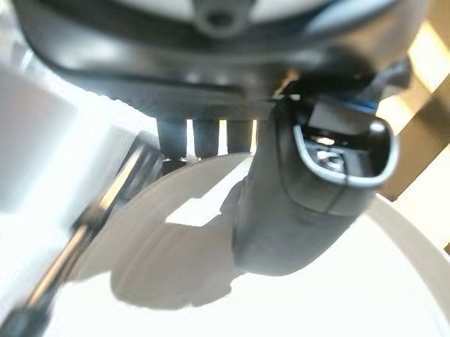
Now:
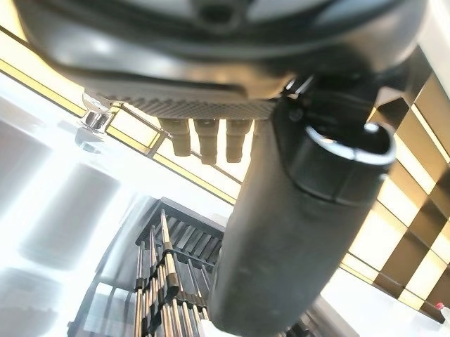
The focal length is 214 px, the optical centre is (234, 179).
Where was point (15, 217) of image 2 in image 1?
out of view
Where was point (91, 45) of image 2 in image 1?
on the gripper
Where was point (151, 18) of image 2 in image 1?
on the gripper
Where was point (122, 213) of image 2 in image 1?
[85, 160]
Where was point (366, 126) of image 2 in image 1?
on the gripper
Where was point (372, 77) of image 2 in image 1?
on the gripper
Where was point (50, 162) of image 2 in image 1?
out of view
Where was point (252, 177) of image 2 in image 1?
moved
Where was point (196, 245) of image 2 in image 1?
hidden
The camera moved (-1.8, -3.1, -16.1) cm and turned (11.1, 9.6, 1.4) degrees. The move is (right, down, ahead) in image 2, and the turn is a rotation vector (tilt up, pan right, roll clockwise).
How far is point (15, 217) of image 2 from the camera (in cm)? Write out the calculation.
Match in image 1: out of view, so can't triangulate
Depth ≈ 33.1 cm
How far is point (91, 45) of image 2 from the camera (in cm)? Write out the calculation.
Match in image 1: it moves with the camera, so can't triangulate
Depth ≈ 3.9 cm
